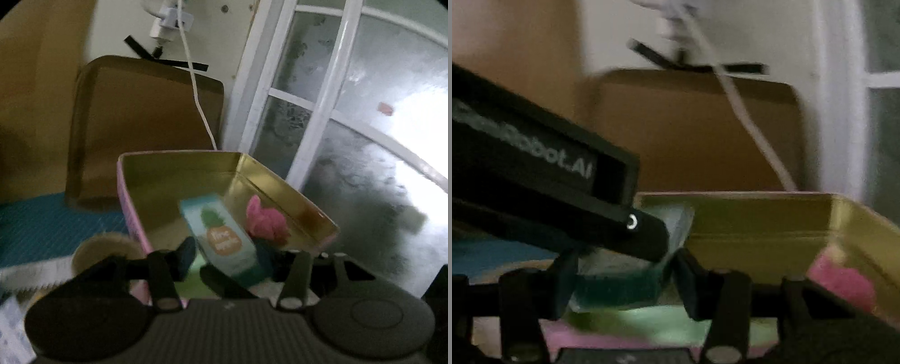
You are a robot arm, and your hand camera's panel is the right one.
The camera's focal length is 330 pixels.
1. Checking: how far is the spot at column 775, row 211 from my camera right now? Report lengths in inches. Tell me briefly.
17.4 inches.
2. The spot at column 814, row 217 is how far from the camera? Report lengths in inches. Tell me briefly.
Close to 17.3 inches.
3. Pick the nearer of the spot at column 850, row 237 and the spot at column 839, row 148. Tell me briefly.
The spot at column 850, row 237, it seems.
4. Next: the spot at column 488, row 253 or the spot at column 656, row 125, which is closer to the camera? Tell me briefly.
The spot at column 488, row 253, I think.
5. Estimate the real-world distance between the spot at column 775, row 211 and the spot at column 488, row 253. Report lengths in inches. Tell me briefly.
Somewhere around 15.9 inches.
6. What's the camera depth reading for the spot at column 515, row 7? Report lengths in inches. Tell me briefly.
Approximately 17.6 inches.
